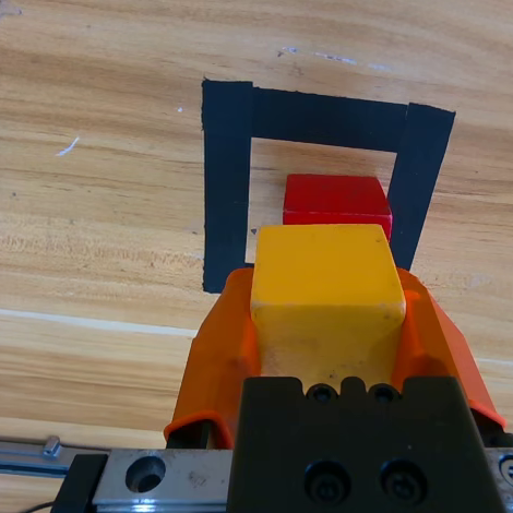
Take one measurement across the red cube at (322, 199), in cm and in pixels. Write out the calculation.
Real size ≈ 4.1 cm
Endpoints: (285, 193), (390, 210)
Size in pixels = √((390 - 285)² + (210 - 193)²) = 106 px
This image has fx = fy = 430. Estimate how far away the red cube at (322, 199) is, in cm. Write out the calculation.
Depth = focal length · real size / size in pixels = 430 · 4.1 / 106 = 16.6 cm
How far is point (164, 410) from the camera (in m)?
0.270
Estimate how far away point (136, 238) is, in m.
0.206
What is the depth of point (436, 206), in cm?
19.4
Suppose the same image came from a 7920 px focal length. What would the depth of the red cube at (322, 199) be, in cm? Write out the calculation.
Depth = focal length · real size / size in pixels = 7920 · 4.1 / 106 = 306.3 cm
